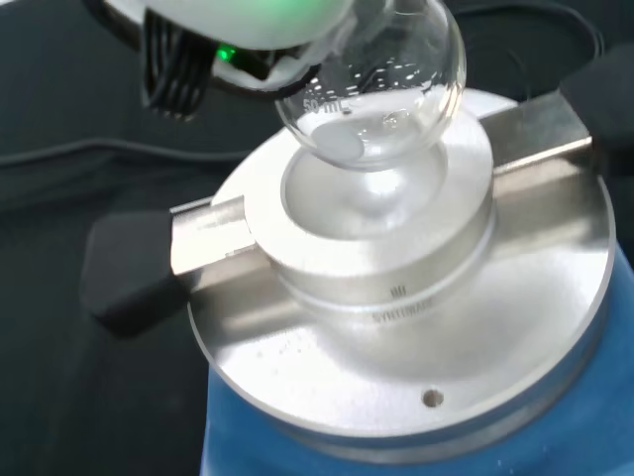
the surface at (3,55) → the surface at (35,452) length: 407 millimeters
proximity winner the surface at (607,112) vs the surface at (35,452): the surface at (607,112)
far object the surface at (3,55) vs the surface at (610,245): the surface at (3,55)
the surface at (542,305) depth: 174 millimeters
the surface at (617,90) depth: 175 millimeters
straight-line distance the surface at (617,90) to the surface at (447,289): 75 millimeters
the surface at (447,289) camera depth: 177 millimeters
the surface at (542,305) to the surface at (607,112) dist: 58 millimeters
